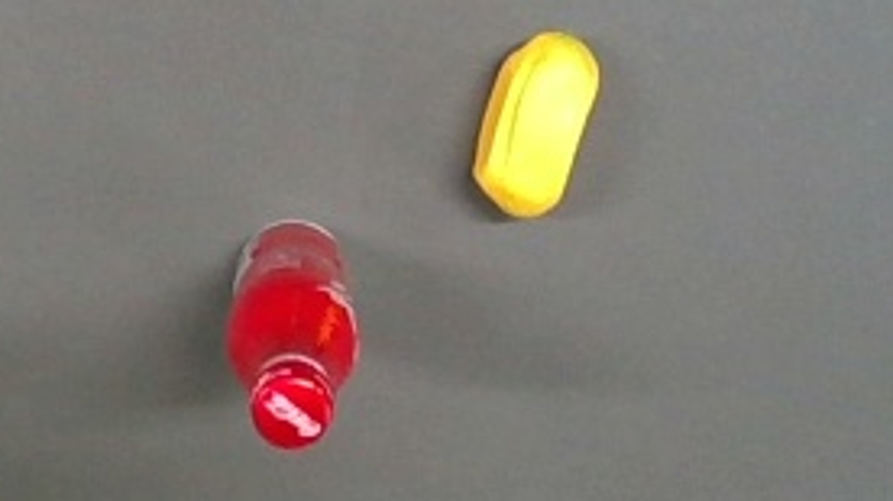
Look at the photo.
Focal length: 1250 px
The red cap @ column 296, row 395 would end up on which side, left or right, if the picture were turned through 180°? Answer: Right
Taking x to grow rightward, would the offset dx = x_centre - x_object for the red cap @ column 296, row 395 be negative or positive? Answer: Positive
